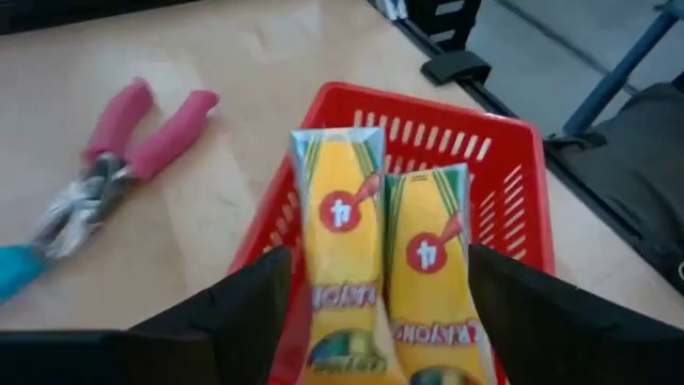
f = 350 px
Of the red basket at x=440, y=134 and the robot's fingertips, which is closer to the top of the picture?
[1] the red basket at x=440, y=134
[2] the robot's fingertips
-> [1] the red basket at x=440, y=134
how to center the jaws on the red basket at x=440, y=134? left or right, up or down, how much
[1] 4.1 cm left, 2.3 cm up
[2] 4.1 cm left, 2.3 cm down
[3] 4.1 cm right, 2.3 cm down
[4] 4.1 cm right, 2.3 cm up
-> [4] 4.1 cm right, 2.3 cm up
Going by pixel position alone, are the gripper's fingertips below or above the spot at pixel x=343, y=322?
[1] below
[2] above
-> [2] above
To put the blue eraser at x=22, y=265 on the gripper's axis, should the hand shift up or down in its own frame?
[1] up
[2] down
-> [2] down
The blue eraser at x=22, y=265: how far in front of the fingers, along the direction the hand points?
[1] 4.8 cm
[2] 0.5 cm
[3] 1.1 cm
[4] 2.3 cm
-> [1] 4.8 cm
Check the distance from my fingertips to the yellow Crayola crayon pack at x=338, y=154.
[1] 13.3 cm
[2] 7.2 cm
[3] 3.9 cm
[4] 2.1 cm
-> [3] 3.9 cm
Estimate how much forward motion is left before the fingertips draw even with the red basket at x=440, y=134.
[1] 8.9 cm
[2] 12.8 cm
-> [1] 8.9 cm
